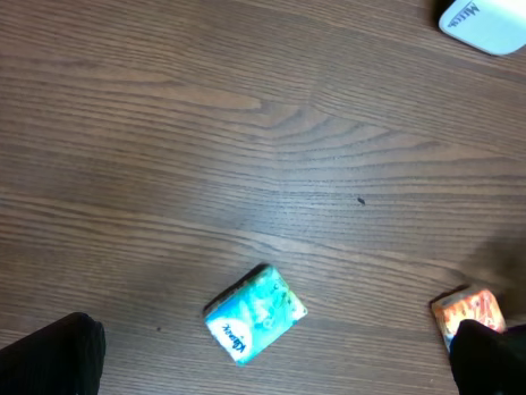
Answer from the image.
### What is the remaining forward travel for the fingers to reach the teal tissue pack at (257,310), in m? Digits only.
0.169

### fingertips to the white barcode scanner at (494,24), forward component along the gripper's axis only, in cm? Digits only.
31.3

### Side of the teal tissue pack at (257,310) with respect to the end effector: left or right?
left

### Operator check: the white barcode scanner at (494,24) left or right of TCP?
right

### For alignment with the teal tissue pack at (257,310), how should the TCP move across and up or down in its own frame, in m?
0.013 left, then 0.143 down

